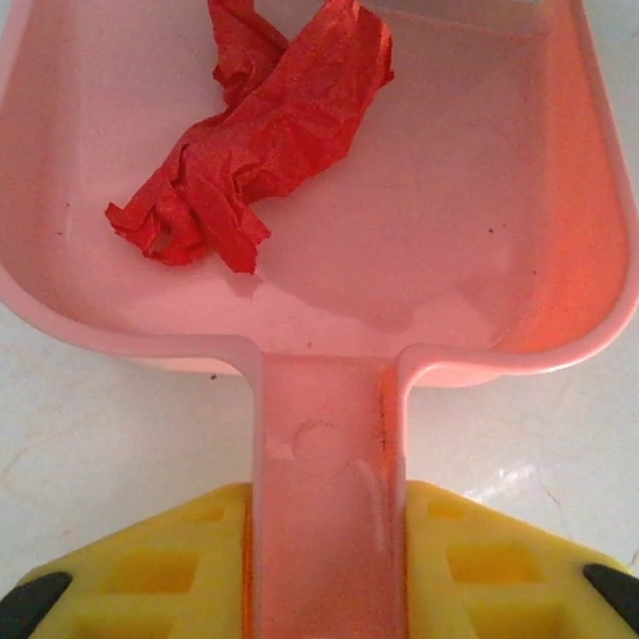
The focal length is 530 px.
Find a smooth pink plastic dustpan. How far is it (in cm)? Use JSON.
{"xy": [466, 252], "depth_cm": 14.3}
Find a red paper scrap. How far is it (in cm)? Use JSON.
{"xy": [297, 96], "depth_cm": 12.6}
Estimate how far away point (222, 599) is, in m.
0.064
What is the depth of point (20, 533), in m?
0.113
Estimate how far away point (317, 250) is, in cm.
13.9
